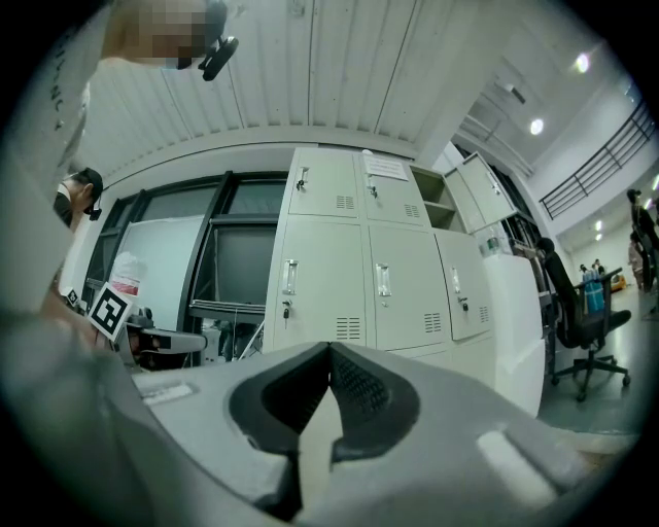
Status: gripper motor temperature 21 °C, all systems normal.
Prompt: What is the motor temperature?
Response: The gripper motor temperature is 21 °C.

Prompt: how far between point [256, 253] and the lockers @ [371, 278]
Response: about 4.0 ft

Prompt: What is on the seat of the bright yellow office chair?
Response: The office chair is black, not yellow.

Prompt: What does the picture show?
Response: A fisheye view over a gripper with black finger pads shows a room with pale metal lockers, dark-framed windows, an office chair and a few people.

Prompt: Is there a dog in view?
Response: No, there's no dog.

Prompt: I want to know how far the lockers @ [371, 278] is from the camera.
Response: about 1.6 ft

